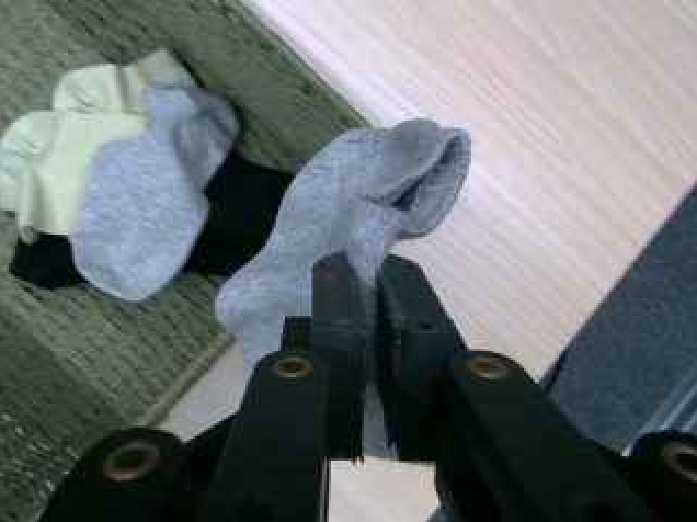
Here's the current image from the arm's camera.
Guess how far the dark garment @ x=246, y=189 is from the lens. 284 millimeters
Width across the grey sock @ x=143, y=213, please. 68 millimeters
Need to know how long the grey sock @ x=143, y=213 is before moving on. 129 millimeters
So how far away from us is the woven basket in this picture? 311 millimeters
For this image, determine the depth of the grey sock @ x=143, y=213. 267 millimeters
